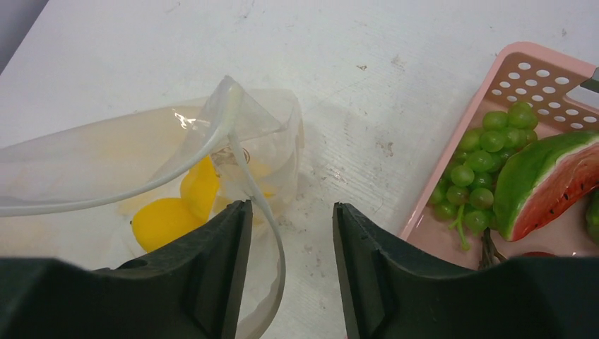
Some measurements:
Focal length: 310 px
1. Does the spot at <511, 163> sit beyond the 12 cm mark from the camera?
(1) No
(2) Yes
(2) Yes
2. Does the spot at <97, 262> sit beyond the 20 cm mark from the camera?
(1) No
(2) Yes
(2) Yes
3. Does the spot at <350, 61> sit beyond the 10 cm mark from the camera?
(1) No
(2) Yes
(2) Yes
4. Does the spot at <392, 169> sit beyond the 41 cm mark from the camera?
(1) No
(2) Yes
(1) No
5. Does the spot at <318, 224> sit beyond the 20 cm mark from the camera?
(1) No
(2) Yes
(2) Yes
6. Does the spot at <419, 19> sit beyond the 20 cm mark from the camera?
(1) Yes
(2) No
(1) Yes
